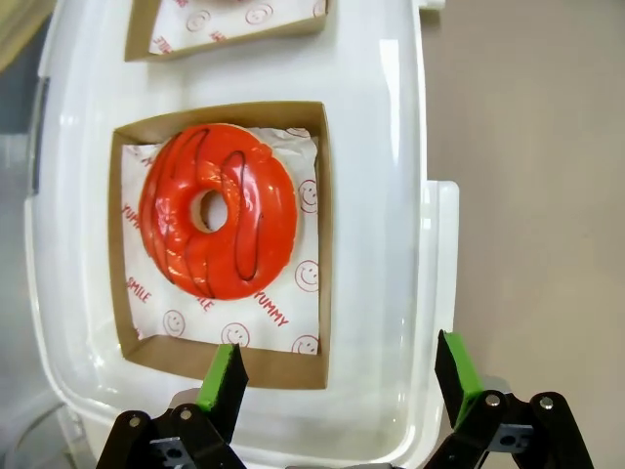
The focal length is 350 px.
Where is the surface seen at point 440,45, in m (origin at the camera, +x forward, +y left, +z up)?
(0.179, -0.077, 0.116)

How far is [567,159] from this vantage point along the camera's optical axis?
0.17 m

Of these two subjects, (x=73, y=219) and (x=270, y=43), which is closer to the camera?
(x=270, y=43)

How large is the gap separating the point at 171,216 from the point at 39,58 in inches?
8.59

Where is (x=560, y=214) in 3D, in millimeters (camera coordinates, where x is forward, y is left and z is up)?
(174, -147, 15)

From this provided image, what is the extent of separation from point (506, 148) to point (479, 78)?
4.4 centimetres

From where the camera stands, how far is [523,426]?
8.3cm

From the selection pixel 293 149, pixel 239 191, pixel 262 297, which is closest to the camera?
pixel 239 191

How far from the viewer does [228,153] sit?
0.16 metres

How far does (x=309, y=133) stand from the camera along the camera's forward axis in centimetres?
18.2

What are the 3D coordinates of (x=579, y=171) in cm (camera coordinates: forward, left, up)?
(16.9, -16.3, 4.2)

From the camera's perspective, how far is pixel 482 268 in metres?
0.19

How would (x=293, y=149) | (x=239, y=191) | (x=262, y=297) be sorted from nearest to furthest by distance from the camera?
(x=239, y=191)
(x=293, y=149)
(x=262, y=297)

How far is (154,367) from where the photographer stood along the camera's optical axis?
0.627 ft

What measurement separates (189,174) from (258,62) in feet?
0.28

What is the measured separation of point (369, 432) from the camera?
199 mm

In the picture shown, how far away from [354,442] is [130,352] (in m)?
0.15

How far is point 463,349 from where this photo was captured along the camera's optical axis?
4.84 inches

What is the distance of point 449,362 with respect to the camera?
0.402ft

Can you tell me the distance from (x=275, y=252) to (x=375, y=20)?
0.15 metres

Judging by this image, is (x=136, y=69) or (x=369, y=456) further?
(x=136, y=69)

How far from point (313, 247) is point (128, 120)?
16.1 cm
